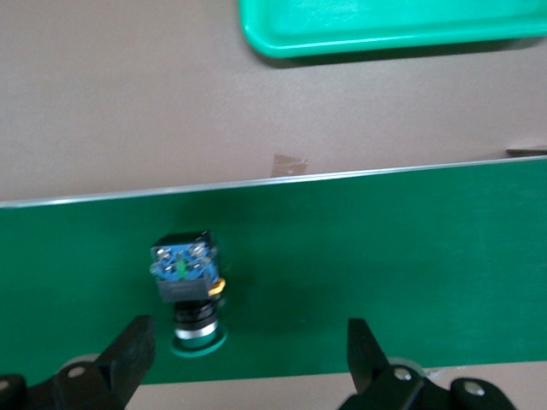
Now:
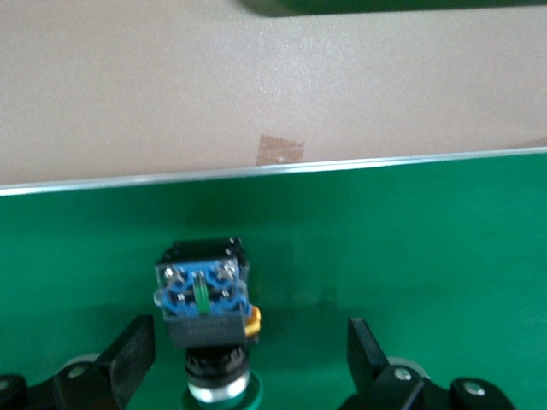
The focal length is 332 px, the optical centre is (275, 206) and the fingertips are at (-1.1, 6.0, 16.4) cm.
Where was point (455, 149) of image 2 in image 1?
[426, 161]
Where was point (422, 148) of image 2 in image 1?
[399, 161]
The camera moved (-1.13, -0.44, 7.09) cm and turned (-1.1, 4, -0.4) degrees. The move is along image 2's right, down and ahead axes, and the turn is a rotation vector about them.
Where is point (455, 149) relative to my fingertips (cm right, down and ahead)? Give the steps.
In image 1: (426, 161)
Lens distortion: small
With the camera's turn undone = (426, 161) rotated by (1.1, -4, 0.4) degrees = (400, 157)
Shift in x = 400 − 455 = -55 px
Pixels from centre = 400 − 275 = 125 px
Depth = (focal length × move right − pixels from centre × move ahead) ÷ shift = (332 × (-1.13) − 125 × 7.09) ÷ (-55) = (-375.16 − 886.25) ÷ (-55) = -1261.41 ÷ (-55) = 22.9 cm
Right of the camera ≈ 12.6 cm
Down from the camera ≈ -4.0 cm
From the fingertips = (right, down, depth) − fingertips = (12.6, -4.0, 22.9) − (-1.1, 6.0, 16.4) = (13.7, -10.0, 6.5) cm
Would the fingertips close on that exact spot? no
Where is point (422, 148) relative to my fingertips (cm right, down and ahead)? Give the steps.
In image 1: (399, 161)
Lens distortion: small
With the camera's turn undone = (399, 161) rotated by (1.1, -4, 0.4) degrees = (374, 156)
Shift in x = 374 − 422 = -48 px
Pixels from centre = 374 − 275 = 99 px
Depth = (focal length × move right − pixels from centre × move ahead) ÷ shift = (332 × (-1.13) − 99 × 7.09) ÷ (-48) = (-375.16 − 701.91) ÷ (-48) = -1077.07 ÷ (-48) = 22.4 cm
Right of the camera = (x − centre x) × depth ÷ focal length = (422 − 275) × 22.4 ÷ 332 = 9.9 cm
Down from the camera = (y − centre y) × depth ÷ focal length = (148 − 206) × 22.4 ÷ 332 = -3.9 cm
From the fingertips = (right, down, depth) − fingertips = (9.9, -3.9, 22.4) − (-1.1, 6.0, 16.4) = (11.0, -9.9, 6.0) cm
Would the fingertips close on that exact spot? no
